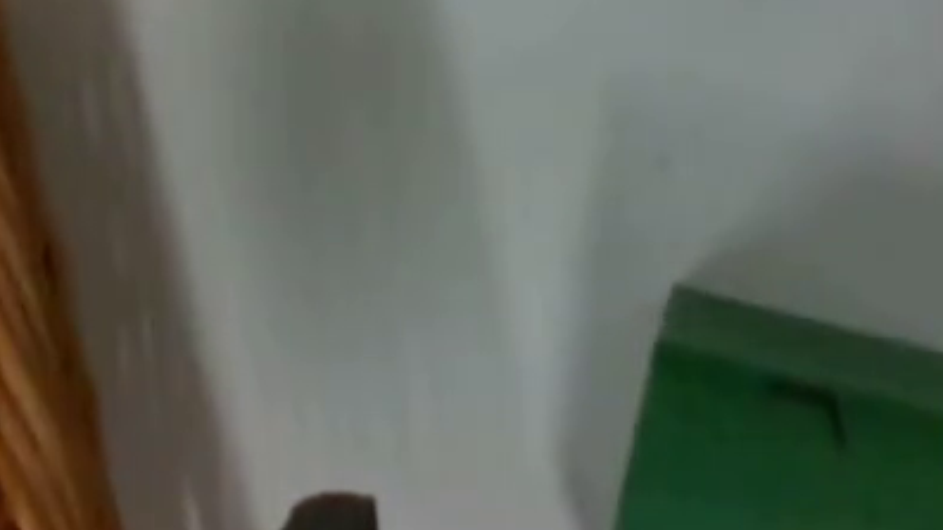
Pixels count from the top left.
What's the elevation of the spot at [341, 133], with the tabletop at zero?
Its height is 0 millimetres.
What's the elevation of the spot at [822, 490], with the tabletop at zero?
It's 50 millimetres up.
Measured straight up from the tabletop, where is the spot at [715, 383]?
It's 50 millimetres up.
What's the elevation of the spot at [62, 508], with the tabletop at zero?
It's 59 millimetres up.
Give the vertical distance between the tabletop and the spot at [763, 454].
It's 50 millimetres up.
